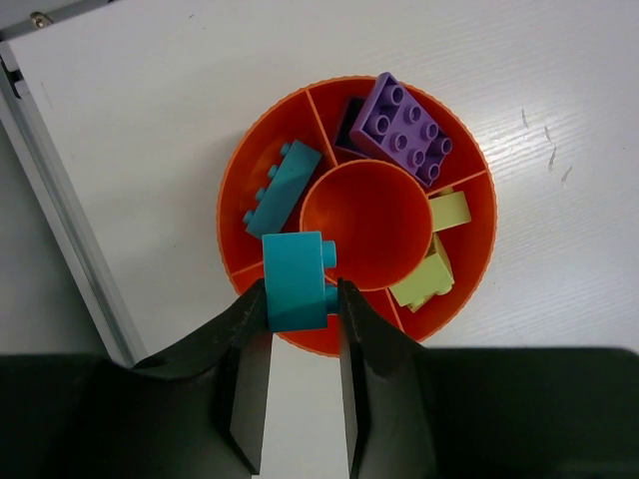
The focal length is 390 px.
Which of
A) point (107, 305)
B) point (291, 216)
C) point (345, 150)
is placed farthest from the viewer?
point (107, 305)

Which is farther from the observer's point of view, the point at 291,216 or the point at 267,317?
the point at 291,216

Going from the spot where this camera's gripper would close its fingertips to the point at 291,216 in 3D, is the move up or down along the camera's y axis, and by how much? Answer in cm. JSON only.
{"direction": "up", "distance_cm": 3.3}

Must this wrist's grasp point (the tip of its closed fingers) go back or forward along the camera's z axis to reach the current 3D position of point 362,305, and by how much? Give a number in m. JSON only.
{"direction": "back", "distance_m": 0.037}

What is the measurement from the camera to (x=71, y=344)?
13.03 inches

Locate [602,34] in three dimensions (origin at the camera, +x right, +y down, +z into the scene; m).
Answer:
(0.212, -0.156, 0.295)

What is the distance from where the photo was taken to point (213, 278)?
0.987 ft

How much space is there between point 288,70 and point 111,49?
0.13 m

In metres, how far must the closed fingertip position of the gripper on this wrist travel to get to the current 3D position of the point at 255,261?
0.08

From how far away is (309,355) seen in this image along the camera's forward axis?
311 mm

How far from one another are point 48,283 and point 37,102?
0.15 meters

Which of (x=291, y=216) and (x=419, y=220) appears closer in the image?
(x=419, y=220)

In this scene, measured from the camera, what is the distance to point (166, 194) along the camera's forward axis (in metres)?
0.29

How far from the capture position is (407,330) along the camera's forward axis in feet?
0.74

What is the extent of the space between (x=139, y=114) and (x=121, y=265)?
0.11 metres

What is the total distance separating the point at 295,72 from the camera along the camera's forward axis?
28.7 cm

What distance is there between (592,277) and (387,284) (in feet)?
0.75

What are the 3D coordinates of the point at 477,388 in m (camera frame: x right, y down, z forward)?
(0.013, 0.012, 0.032)

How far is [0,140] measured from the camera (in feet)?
1.02

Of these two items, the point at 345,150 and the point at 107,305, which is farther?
the point at 107,305

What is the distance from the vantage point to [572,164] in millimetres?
305

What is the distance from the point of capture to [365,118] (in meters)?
0.18

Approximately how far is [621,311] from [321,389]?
10.04 inches

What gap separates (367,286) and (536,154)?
0.671 ft

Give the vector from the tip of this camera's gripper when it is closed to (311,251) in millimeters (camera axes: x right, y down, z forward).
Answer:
(2, -14, -14)

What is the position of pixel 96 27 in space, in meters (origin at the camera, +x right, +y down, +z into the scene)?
(-0.163, -0.152, 0.277)

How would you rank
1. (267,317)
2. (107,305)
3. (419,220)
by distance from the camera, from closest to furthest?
1. (267,317)
2. (419,220)
3. (107,305)
